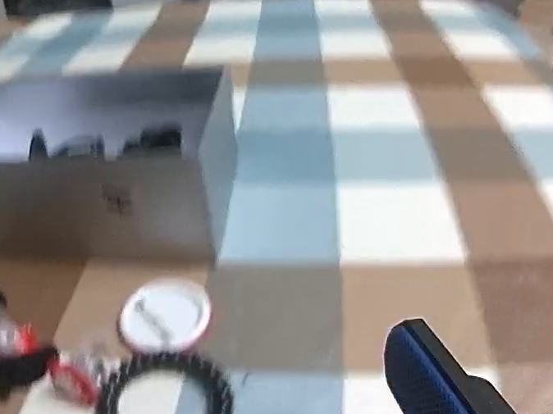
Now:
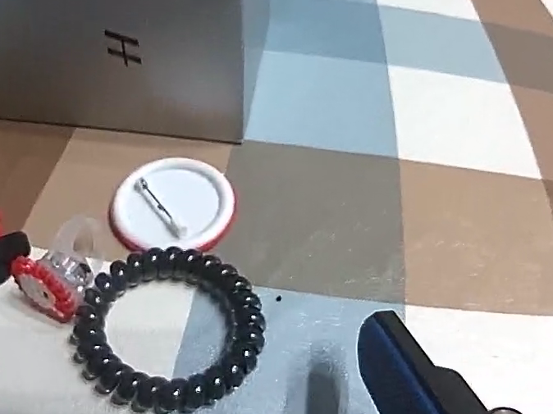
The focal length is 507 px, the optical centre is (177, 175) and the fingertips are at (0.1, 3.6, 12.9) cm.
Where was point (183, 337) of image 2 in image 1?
[176, 410]
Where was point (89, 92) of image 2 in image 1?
[94, 232]
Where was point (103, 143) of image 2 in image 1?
[108, 270]
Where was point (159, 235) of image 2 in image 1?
[155, 340]
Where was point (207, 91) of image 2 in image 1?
[185, 227]
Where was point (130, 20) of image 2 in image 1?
[122, 181]
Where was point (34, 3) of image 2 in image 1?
[48, 171]
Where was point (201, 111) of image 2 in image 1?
[181, 241]
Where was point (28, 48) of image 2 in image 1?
[46, 203]
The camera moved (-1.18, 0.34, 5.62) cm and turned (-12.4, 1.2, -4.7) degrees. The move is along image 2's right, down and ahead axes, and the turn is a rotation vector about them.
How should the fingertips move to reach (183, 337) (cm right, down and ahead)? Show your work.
In image 1: (176, 410)
Lens distortion: too large to triangulate
Depth ~ 13.8 cm
Right of the camera ~ 0.2 cm
Down from the camera ~ 4.6 cm
Offset = (right, down, depth) - fingertips = (0.2, 4.6, 13.8) - (0.1, 3.6, 12.9) = (0.1, 1.0, 0.9) cm
Would the fingertips close on that exact spot? maybe
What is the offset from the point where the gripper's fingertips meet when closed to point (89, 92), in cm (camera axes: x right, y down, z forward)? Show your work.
In image 1: (94, 232)
Lens distortion: too large to triangulate
Depth ~ 18.8 cm
Right of the camera = (x - centre x) * depth / focal length = (89 - 177) * 18.8 / 507 = -3.3 cm
Down from the camera = (y - centre y) * depth / focal length = (92 - 175) * 18.8 / 507 = -3.1 cm
Offset = (right, down, depth) - fingertips = (-3.3, -3.1, 18.8) - (0.1, 3.6, 12.9) = (-3.4, -6.7, 5.9) cm
Would the fingertips close on that exact spot? no
